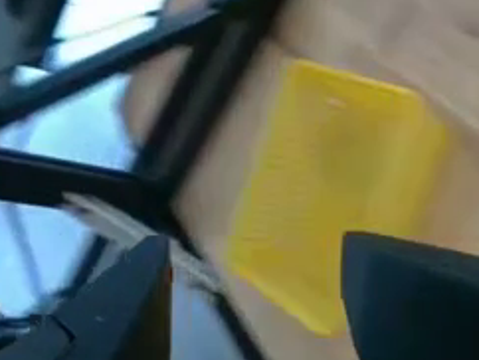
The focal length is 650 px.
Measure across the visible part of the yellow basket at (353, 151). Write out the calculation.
Actual span ≈ 15.4 cm
Edges: (293, 316), (377, 81)
Span in the image = sqrt((377 - 293)^2 + (316 - 81)^2) = 250 px
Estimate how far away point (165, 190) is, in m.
0.614
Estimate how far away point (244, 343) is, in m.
0.508
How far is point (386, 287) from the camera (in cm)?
8.7
